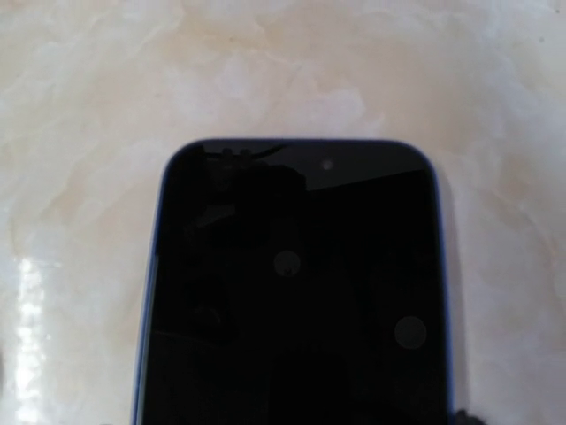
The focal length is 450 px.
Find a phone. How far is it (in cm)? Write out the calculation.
Position in the image: (295, 309)
Endpoints: (149, 282), (445, 282)
Size in pixels = 445 − 149 = 296 px
True size ≈ 6.9 cm
Depth = focal length × true size ÷ size in pixels = 450 × 6.9 ÷ 296 = 10.5 cm
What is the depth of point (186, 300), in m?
0.100
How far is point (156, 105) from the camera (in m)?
0.139
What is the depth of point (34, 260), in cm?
11.8
